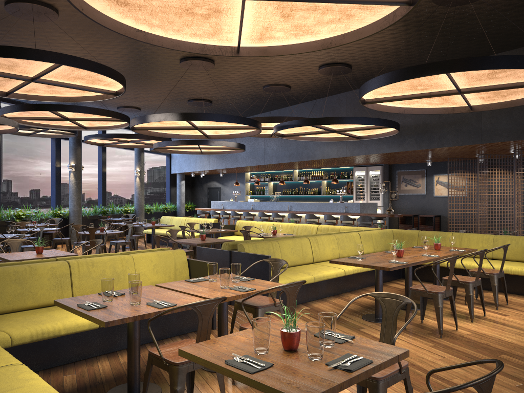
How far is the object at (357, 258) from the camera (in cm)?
614.4
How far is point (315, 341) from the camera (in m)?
2.29
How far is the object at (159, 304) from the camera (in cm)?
351.3
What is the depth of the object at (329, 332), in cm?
253.5
